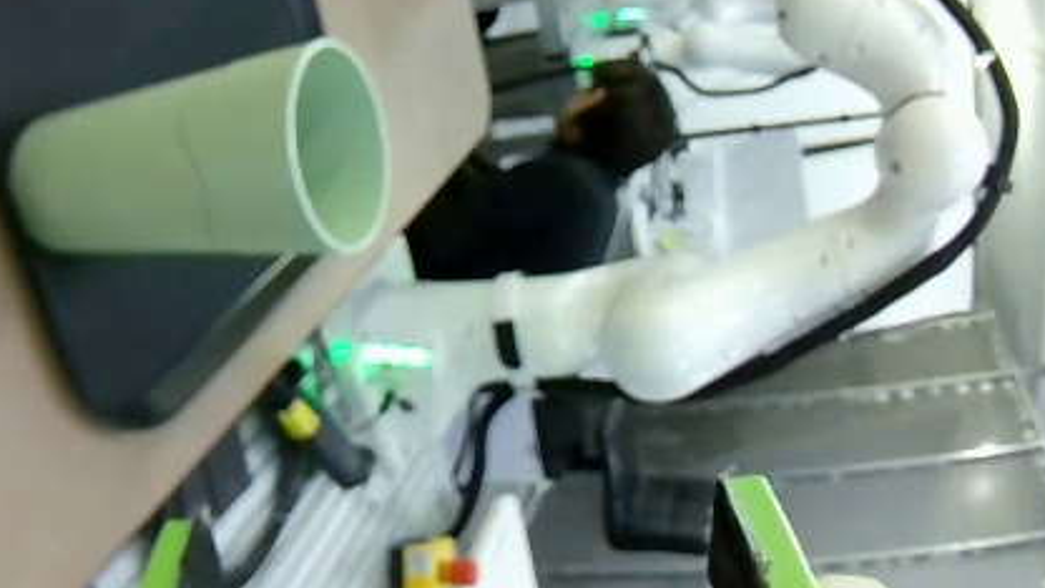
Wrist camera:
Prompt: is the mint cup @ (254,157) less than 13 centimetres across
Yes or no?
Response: yes

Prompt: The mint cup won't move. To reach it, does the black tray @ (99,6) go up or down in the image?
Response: down

